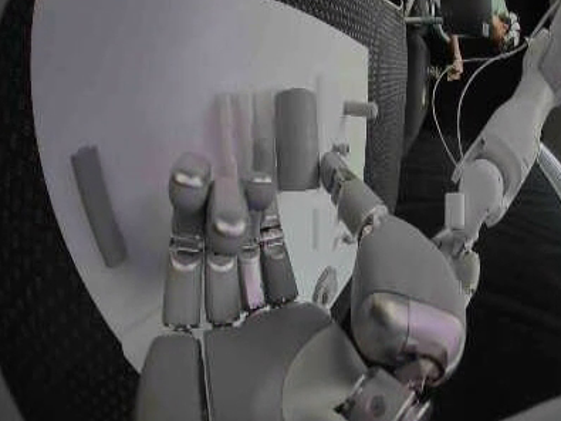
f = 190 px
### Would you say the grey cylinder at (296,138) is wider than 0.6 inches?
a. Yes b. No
a.

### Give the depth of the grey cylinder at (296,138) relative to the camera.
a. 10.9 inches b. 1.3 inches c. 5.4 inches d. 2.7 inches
c.

